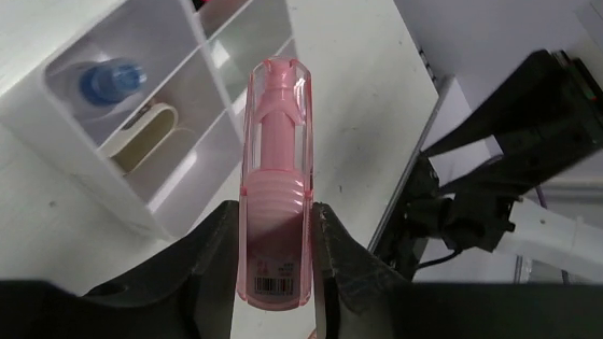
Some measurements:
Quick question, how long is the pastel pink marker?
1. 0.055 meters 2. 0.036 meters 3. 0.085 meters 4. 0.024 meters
3
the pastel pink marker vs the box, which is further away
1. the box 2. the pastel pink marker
1
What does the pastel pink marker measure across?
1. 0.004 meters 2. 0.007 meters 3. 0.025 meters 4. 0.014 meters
3
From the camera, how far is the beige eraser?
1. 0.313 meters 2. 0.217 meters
1
